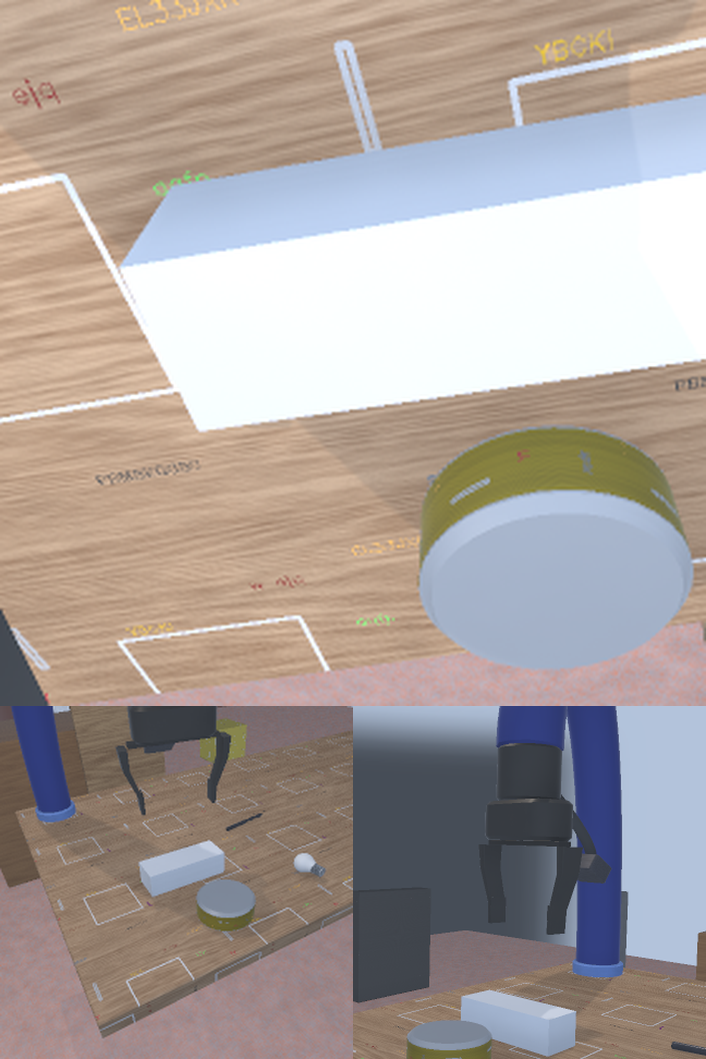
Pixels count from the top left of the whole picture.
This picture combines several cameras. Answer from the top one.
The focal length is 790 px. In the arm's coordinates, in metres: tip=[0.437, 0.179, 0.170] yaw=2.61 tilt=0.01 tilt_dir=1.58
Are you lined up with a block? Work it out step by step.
Block: at (455, 265)
Where the gripper would land: (448, 278)
Gap right in the image ≈ 0.002 m
Gap up in the image ≈ 0.003 m
Image right, in the arm's axes = (cos(yaw), sin(yaw)) = (cos(2.61), sin(2.61)) = (-0.862, 0.507)
Image up, in the arm's axes = (-sin(yaw), cos(yaw)) = (-0.507, -0.862)
Move = gap right × image right + gap up × image up = 0.002 × (-0.862, 0.507) + 0.003 × (-0.507, -0.862) = (-0.003, -0.002) m
New position = tip + move = (0.437, 0.179) + (-0.003, -0.002) = (0.434, 0.177) m
Length of the move = √((-0.003)² + (-0.002)²) = 0.004 m
Lined up (within 0.02 m)? 0.004 < 0.02, so yes
